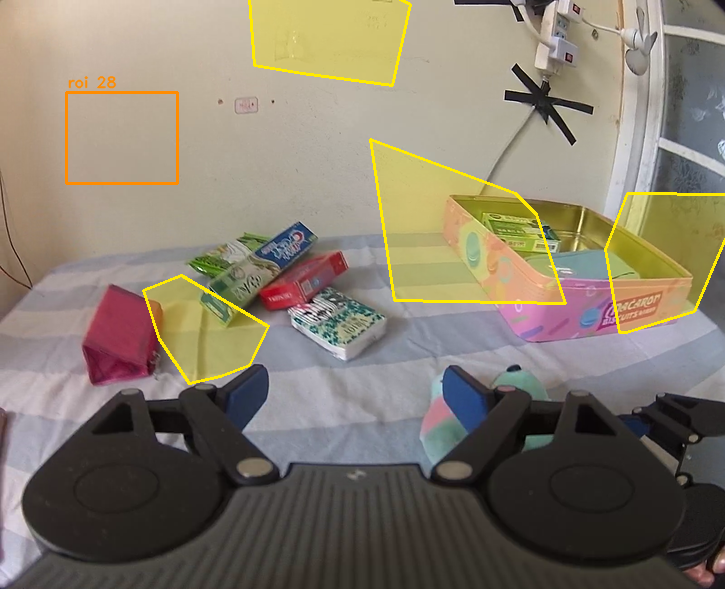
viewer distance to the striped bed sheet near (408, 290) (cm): 38.5
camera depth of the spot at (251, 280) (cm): 34.0
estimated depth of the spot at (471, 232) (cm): 41.4
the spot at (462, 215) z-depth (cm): 44.5
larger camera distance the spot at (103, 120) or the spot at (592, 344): spot at (103, 120)
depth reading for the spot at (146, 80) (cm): 35.5
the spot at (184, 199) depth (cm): 46.7
